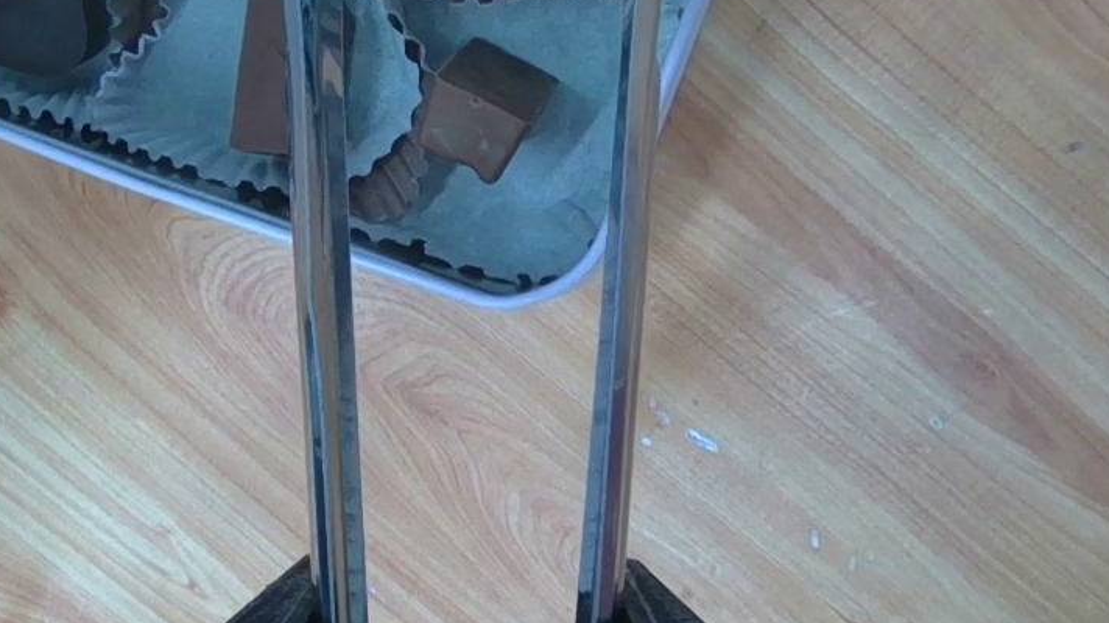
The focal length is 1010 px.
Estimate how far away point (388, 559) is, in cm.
28.0
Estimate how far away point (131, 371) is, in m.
0.277
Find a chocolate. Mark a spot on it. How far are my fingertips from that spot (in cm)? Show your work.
Where the fingertips would meet: pixel (462, 578), depth ≈ 14.9 cm
Chocolate: pixel (489, 89), depth ≈ 19.7 cm
Ahead = object depth - fingertip depth = 19.7 - 14.9 = 4.8 cm
Right of the fingertips ≈ 0.5 cm
Down from the fingertips ≈ -9.0 cm
Total distance = √(ahead² + right² + down²) = √(4.8² + 0.5² + (-9.0)²) = 10.2 cm
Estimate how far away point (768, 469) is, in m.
0.248
